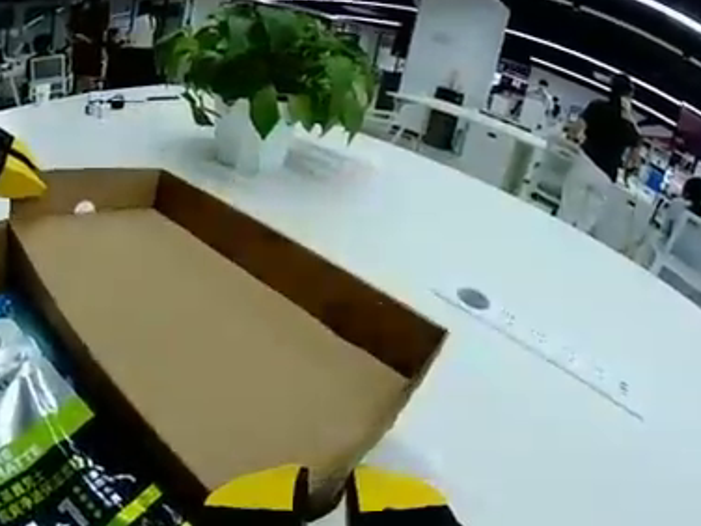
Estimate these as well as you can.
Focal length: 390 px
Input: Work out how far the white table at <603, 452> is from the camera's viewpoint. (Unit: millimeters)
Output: About 267 millimeters from the camera.
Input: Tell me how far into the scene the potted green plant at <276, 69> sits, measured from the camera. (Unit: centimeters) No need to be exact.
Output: It's roughly 53 centimeters from the lens.
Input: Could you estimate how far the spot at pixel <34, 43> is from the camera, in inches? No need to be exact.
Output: Approximately 138 inches.
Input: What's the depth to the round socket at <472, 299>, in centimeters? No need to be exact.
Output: The camera is 44 centimeters from the round socket at <472, 299>.
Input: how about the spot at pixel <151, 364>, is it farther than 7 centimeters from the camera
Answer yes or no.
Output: yes
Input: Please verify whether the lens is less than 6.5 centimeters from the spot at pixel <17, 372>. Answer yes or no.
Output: no
